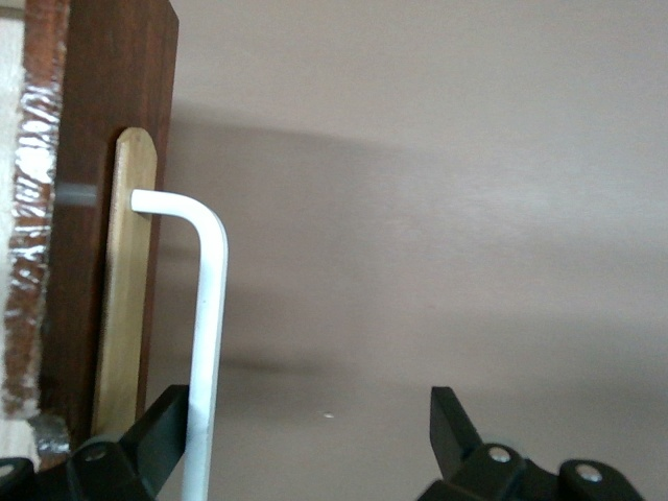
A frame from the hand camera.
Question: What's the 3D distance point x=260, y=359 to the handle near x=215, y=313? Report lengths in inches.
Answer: 6.1 inches or so.

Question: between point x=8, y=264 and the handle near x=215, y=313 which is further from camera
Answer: The farther one is the handle near x=215, y=313.

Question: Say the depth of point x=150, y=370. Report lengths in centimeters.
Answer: About 27.8 centimeters.

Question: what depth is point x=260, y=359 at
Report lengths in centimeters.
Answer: The depth is 28.1 centimeters.

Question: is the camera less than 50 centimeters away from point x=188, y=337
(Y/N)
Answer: Y

